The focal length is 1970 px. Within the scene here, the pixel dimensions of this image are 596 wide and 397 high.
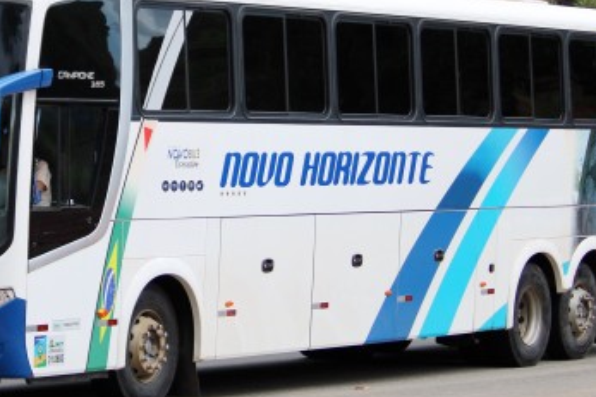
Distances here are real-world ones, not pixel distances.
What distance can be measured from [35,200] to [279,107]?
3162 millimetres

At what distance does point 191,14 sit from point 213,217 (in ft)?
5.34

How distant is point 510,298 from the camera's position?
19654 millimetres

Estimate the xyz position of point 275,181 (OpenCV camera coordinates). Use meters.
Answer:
(-0.19, -0.14, 16.45)

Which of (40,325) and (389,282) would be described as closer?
(40,325)

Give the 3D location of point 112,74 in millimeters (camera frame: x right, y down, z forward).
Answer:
(-1386, -924, 14697)

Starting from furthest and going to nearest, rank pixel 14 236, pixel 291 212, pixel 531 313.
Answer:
pixel 531 313 > pixel 291 212 > pixel 14 236

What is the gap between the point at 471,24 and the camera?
19.2 meters

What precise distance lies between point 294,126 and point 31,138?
3348 mm

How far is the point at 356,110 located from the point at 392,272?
5.08 feet

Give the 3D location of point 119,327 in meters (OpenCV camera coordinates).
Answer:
(-1.33, 0.96, 14.68)

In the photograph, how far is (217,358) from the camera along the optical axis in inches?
627

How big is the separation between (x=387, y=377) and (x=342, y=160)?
2.56m

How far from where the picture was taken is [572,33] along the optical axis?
2082 cm

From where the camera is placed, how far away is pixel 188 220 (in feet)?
50.9

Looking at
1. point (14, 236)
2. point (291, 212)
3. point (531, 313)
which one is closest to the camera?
point (14, 236)

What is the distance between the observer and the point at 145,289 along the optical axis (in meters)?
15.2

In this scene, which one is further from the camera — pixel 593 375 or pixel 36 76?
pixel 593 375

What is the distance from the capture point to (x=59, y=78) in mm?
14190

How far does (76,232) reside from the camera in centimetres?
1434

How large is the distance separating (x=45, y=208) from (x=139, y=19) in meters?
1.85

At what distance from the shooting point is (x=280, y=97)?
16.5 meters

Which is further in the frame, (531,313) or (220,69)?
(531,313)
